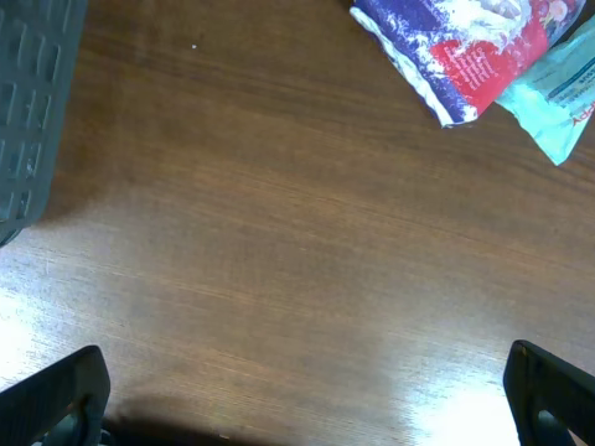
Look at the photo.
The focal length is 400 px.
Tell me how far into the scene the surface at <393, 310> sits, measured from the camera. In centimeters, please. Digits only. 36.6
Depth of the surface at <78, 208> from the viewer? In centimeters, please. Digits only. 35.7
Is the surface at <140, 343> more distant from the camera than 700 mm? no
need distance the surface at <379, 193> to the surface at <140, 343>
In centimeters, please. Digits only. 25.5
